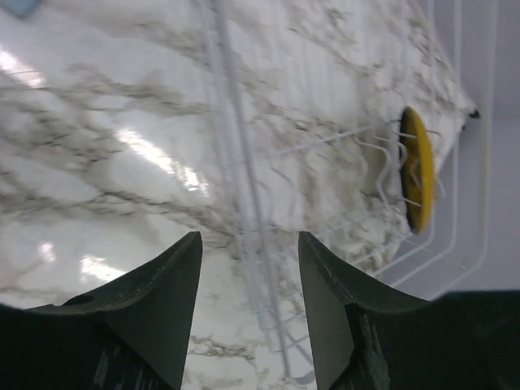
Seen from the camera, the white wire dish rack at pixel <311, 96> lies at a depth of 37 centimetres.
